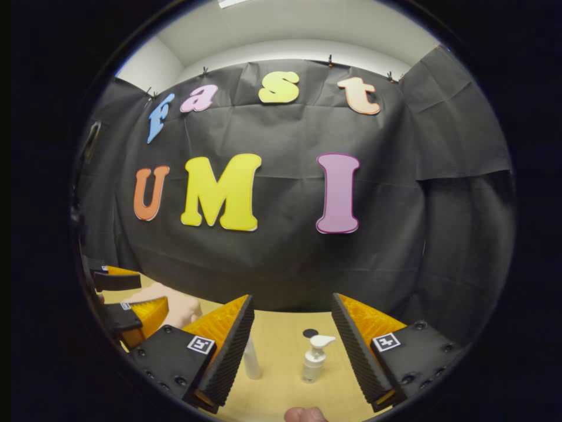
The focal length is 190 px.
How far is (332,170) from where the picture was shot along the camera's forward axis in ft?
2.224

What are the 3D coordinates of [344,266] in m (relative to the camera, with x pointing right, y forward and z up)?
(0.247, 0.687, -0.241)

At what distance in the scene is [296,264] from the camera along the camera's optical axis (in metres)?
0.678

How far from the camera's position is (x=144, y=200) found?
0.811m

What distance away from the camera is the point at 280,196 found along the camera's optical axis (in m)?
0.680

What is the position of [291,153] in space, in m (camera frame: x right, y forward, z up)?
(0.038, 0.702, 0.250)

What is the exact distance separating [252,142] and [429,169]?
80.7 cm

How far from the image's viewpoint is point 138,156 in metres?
0.851

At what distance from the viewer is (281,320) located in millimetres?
628

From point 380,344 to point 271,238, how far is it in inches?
24.56

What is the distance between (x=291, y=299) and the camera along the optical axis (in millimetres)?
692

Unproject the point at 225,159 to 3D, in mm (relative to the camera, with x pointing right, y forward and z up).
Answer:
(-225, 734, 242)

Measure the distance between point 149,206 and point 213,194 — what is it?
40.5 cm

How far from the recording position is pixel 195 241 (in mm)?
724

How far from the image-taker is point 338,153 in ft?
2.276

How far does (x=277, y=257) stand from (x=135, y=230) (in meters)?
0.806

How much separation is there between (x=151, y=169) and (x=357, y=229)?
103.4 centimetres

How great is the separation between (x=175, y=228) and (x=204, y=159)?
36.1 cm
